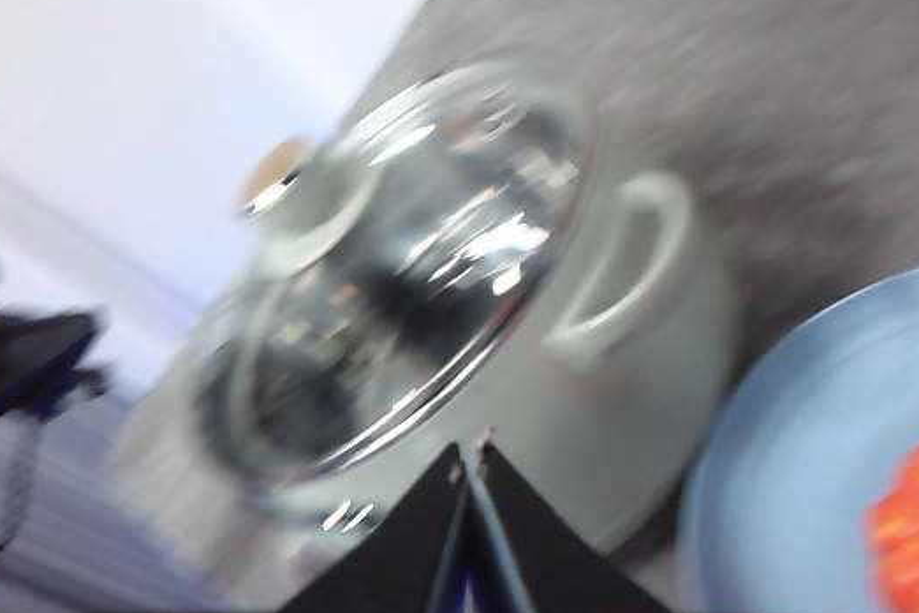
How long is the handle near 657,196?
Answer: 0.074 m.
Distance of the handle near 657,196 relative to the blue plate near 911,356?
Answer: 0.122 m.
